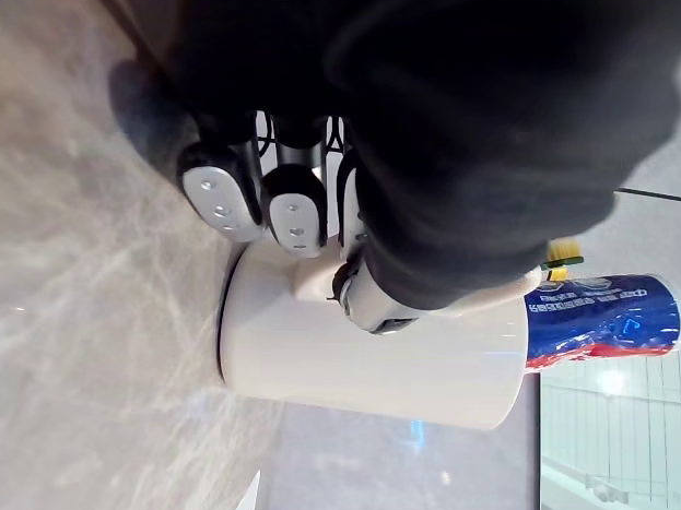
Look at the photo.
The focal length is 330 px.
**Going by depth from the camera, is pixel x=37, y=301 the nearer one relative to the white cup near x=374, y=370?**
Yes

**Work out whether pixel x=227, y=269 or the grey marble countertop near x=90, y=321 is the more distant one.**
Pixel x=227, y=269

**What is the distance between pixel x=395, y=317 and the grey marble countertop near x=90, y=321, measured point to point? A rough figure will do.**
8 centimeters

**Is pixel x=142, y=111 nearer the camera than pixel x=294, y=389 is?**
Yes

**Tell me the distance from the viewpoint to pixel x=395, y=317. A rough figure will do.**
10 centimeters

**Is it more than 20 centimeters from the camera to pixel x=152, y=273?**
No

